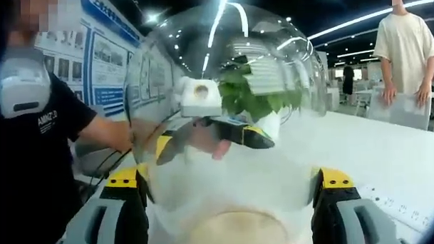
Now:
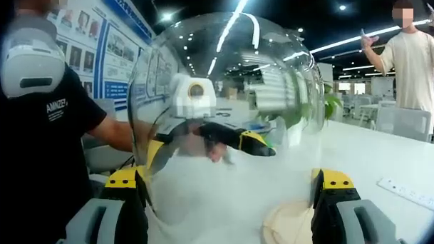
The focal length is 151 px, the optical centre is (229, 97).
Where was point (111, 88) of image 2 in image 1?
[101, 94]
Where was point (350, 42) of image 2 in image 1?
[342, 28]
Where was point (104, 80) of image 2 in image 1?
[93, 87]
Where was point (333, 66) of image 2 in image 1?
[327, 54]
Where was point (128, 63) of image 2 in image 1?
[117, 68]
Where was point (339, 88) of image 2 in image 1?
[335, 75]
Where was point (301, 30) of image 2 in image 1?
[289, 19]
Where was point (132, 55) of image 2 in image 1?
[121, 59]
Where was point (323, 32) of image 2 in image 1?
[312, 19]
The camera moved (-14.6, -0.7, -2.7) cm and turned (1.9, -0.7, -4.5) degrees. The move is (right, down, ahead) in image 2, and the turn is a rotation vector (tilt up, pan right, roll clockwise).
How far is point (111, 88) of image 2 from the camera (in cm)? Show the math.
Match in image 1: (101, 94)
Lens distortion: too large to triangulate
Depth: about 160.8 cm
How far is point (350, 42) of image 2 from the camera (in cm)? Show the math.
Match in image 1: (342, 28)
Lens distortion: too large to triangulate
Depth: about 312.6 cm
